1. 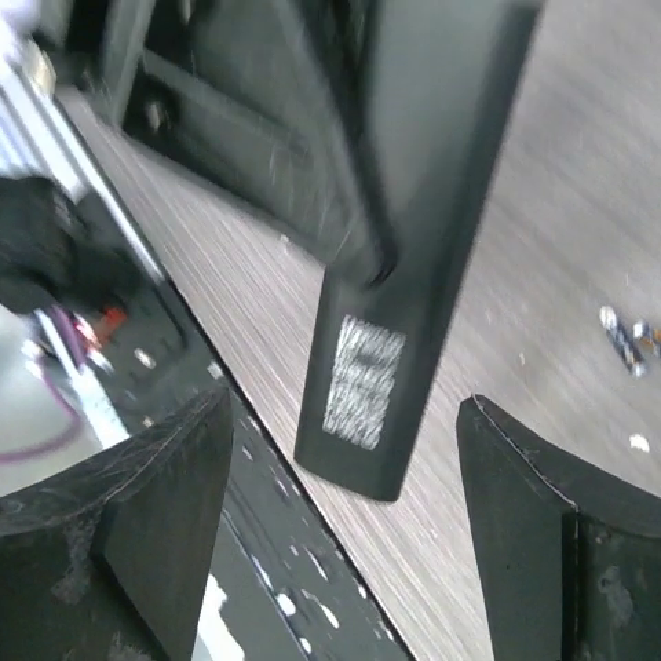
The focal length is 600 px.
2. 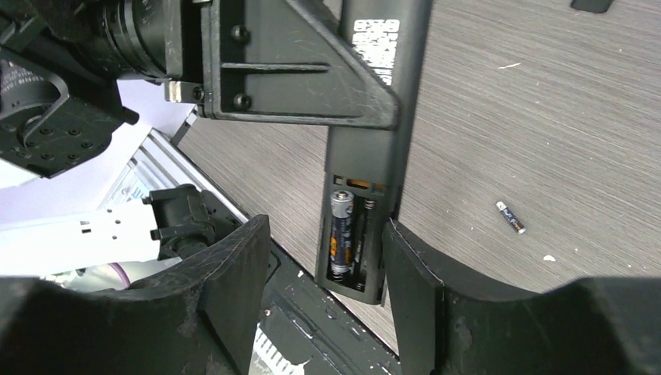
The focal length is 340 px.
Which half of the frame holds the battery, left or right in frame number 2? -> Right.
